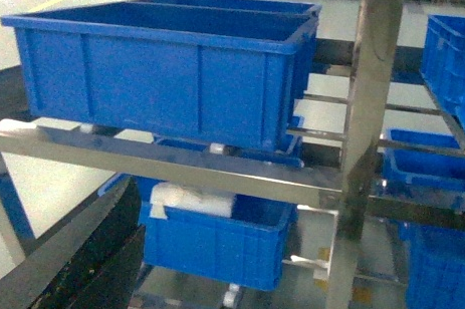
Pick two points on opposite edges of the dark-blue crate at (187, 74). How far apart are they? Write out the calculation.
Real size ≈ 43.9 cm
Opposite edges: (21, 60), (294, 83)
Size in pixels = √((294 − 21)² + (83 − 60)²) = 274 px
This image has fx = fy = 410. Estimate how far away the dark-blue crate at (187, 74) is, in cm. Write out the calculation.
Distance = focal length × real size / size in pixels = 410 × 43.9 / 274 = 65.7 cm
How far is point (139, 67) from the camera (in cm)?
60.6
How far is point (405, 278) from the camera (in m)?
1.030
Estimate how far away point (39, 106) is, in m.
0.675
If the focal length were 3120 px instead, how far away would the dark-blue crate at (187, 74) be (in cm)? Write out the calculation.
Distance = focal length × real size / size in pixels = 3120 × 43.9 / 274 = 499.9 cm
